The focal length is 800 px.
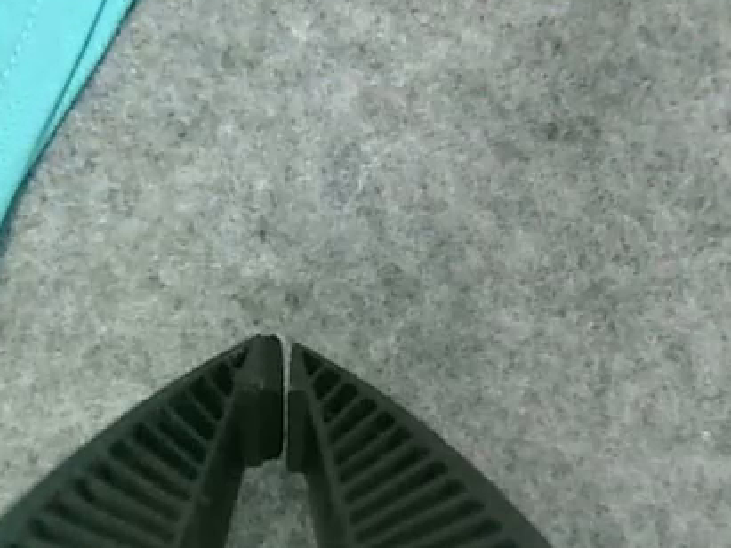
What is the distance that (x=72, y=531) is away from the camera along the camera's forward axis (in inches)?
3.46

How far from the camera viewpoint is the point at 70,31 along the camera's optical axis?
0.16m

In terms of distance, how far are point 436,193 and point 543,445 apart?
5.3 cm

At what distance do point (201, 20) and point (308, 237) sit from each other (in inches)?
1.98

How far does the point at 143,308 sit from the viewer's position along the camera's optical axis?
159 mm

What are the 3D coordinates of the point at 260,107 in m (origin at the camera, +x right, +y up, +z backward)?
(-0.021, 0.034, -0.161)

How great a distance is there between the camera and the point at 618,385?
0.517ft

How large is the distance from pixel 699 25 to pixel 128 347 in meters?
0.13

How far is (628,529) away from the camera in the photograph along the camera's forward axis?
6.14 inches

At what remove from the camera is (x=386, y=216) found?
6.28 inches

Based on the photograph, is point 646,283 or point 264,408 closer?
point 264,408

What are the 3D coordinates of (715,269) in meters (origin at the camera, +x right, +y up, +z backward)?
(0.068, 0.001, -0.159)

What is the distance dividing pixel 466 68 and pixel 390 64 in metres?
0.01

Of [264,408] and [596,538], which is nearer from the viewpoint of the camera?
[264,408]

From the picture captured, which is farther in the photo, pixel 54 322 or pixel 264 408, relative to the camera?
pixel 54 322

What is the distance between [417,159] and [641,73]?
48 millimetres

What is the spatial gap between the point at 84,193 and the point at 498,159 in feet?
0.27

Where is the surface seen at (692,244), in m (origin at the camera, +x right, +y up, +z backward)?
(0.064, 0.006, -0.159)

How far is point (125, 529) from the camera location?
0.09m

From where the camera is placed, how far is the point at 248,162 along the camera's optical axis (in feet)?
0.53

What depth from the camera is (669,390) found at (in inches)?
6.21
